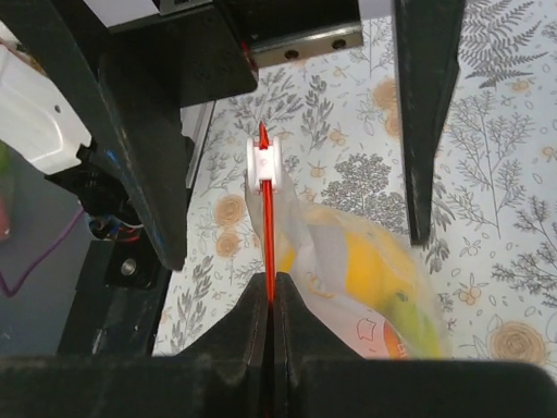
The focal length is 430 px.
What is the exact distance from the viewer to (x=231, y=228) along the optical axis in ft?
1.536

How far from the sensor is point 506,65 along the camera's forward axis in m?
0.439

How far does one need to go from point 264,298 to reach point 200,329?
0.337 m

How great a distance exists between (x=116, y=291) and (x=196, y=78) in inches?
14.66

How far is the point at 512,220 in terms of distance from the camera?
0.370 m

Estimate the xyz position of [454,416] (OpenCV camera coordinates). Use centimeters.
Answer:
(1.3, 1.5, 3.1)

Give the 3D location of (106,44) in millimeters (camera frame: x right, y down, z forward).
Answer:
(-59, -56, 148)

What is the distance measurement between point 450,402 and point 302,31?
0.170m

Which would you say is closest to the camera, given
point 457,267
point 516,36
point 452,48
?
point 452,48

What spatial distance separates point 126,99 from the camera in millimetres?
152

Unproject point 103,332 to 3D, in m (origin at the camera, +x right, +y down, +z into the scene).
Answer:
(-0.195, 0.138, 0.468)

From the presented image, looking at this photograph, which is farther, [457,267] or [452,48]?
[457,267]

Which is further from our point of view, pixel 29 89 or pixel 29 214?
pixel 29 214

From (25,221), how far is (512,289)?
602 mm

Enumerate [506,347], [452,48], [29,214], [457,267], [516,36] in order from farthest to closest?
[29,214], [516,36], [457,267], [506,347], [452,48]

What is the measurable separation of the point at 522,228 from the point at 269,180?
0.323 metres

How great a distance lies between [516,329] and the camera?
33.3 centimetres

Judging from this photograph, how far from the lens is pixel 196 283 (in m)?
0.452

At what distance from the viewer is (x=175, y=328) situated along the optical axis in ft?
1.437

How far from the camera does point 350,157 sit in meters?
0.455

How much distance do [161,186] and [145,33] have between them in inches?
2.20

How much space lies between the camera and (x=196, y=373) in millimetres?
33

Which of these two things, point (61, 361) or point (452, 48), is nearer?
point (61, 361)
